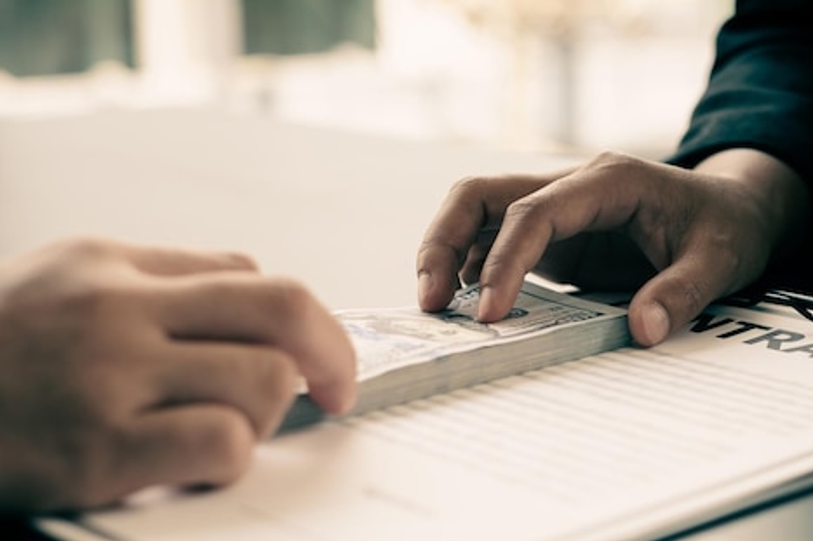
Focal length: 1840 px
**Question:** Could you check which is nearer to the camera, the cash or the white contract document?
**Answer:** Going with the white contract document.

